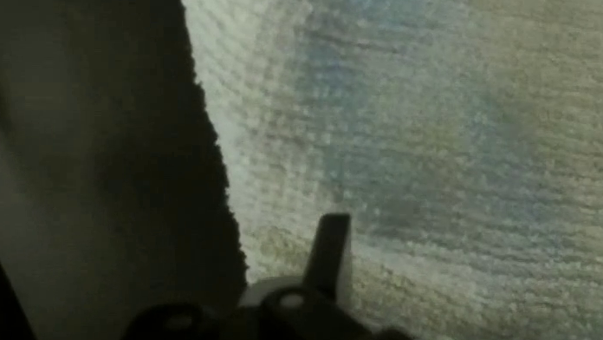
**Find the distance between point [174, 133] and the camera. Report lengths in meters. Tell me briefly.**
Point [174, 133] is at a depth of 0.186 meters.

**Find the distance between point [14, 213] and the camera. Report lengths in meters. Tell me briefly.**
Point [14, 213] is at a depth of 0.197 meters.

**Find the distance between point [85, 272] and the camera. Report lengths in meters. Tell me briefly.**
Point [85, 272] is at a depth of 0.203 meters.

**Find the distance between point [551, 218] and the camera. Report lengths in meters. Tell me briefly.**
Point [551, 218] is at a depth of 0.170 meters.

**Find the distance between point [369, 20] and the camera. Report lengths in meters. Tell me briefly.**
Point [369, 20] is at a depth of 0.160 meters.

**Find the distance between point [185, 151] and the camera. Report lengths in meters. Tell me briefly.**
Point [185, 151] is at a depth of 0.188 meters.

